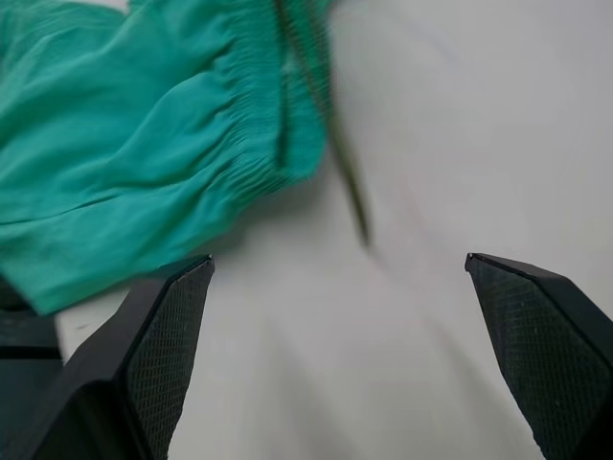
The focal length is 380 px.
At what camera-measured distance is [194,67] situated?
20.0 centimetres

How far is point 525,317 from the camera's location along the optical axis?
77 mm

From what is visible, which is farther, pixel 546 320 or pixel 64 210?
pixel 64 210

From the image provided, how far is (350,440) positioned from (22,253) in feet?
0.56

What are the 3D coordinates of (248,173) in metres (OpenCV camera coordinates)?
(-0.025, -0.025, 0.170)

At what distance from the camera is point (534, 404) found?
0.07 meters

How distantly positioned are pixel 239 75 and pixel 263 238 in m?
0.08

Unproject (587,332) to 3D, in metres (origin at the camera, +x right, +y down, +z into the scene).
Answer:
(0.047, 0.017, 0.062)

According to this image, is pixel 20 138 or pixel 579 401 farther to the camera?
pixel 20 138

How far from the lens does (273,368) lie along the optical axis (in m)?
0.16

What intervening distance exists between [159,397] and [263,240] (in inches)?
4.83

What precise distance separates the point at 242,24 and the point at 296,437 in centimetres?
19.8

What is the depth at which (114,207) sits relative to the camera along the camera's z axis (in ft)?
0.57

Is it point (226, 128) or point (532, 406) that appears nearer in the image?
point (532, 406)

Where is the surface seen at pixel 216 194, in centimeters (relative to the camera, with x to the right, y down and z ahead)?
(-3.9, -1.6, 17.0)

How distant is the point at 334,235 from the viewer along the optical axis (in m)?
0.19

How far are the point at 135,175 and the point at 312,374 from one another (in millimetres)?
124

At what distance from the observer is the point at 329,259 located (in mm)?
188

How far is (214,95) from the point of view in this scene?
18.9 cm

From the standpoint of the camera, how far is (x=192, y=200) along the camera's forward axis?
0.564 feet
